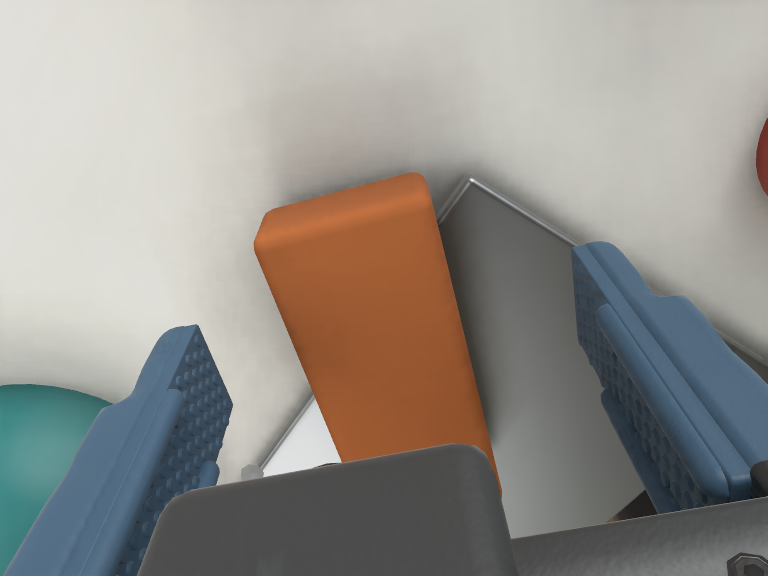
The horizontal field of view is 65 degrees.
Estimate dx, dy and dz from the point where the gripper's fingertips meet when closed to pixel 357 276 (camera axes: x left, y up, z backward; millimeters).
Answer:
(9, 14, -7)

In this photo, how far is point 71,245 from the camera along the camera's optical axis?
0.192 meters

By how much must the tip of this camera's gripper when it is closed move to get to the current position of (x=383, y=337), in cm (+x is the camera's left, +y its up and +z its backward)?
(0.2, -0.3, -1.7)

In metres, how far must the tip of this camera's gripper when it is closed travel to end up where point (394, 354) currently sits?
0.022

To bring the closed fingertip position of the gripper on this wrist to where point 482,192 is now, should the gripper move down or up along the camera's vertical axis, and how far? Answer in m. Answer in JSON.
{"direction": "up", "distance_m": 0.040}

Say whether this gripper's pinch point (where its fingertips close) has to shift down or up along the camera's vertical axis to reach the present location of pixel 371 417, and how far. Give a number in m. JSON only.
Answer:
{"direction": "down", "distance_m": 0.030}

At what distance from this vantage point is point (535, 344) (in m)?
0.208

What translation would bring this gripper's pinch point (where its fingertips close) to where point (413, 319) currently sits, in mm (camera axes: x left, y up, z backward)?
(-7, 2, -15)

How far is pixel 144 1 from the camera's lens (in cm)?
15.9

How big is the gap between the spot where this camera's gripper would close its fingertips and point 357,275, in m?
0.019

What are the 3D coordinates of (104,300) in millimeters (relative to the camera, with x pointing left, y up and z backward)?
(94, -4, -203)

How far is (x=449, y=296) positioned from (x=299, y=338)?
0.045m

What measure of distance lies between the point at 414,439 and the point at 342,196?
0.081 meters

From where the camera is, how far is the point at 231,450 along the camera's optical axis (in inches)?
9.32

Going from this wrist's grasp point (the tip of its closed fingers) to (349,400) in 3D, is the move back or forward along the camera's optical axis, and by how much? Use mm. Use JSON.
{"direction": "forward", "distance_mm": 28}

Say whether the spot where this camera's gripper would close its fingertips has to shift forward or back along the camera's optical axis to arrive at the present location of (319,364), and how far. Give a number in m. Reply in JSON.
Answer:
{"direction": "forward", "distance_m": 0.022}

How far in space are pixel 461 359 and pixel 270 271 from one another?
0.203 feet

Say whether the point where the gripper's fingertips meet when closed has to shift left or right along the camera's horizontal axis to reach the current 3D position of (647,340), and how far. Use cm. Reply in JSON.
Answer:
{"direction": "right", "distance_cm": 4.6}

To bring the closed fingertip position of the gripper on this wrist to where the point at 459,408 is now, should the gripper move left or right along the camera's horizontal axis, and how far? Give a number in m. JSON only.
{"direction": "right", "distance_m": 0.022}

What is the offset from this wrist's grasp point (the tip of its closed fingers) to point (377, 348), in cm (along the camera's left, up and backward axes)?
(0.4, -0.7, -1.9)
